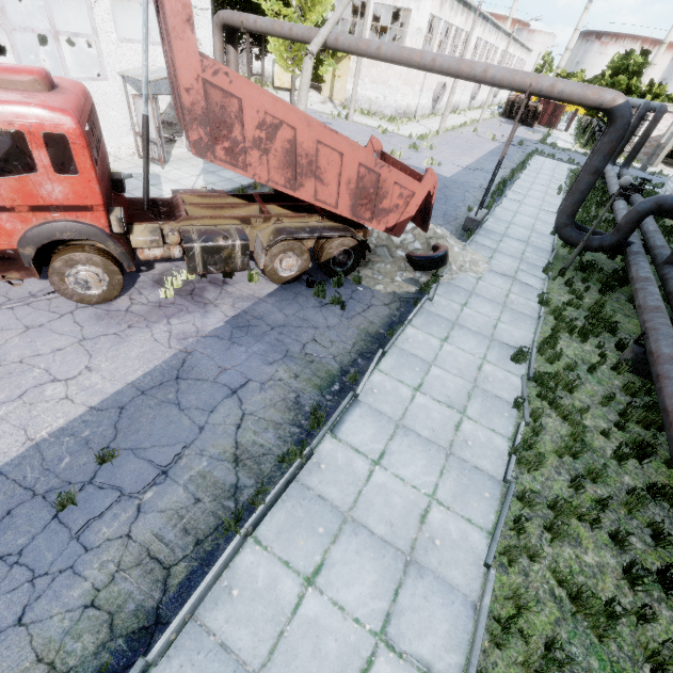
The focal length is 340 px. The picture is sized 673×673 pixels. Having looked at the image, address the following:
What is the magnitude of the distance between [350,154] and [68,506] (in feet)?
25.8

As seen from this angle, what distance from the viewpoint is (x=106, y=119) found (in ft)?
42.9

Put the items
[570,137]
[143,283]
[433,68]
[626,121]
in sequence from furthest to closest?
1. [570,137]
2. [433,68]
3. [626,121]
4. [143,283]

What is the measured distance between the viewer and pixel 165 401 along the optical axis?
6.02 meters

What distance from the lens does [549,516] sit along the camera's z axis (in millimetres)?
5546

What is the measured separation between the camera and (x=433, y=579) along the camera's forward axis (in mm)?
4581

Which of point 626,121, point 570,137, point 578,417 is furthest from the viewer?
point 570,137

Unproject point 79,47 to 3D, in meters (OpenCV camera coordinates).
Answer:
(-13.31, -14.97, 17.67)

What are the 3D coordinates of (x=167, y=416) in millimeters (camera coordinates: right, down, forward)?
(-2863, 1359, 5808)

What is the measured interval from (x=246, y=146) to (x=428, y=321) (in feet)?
19.2

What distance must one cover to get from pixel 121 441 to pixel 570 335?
11.0m

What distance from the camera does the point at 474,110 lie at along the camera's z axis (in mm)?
53062

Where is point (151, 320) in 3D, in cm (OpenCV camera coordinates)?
(-404, -35, 748)

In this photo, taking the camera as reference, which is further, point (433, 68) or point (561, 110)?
point (561, 110)

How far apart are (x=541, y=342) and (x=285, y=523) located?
7.42 metres

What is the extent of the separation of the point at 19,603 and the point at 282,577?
2892mm

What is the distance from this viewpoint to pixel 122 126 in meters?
13.6

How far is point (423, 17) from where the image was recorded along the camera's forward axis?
28444mm

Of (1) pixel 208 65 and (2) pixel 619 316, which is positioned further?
(2) pixel 619 316

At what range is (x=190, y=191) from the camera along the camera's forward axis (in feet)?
30.4

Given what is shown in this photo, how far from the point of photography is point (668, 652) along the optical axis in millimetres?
4421

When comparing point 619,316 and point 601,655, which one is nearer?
point 601,655

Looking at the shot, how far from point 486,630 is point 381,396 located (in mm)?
3734
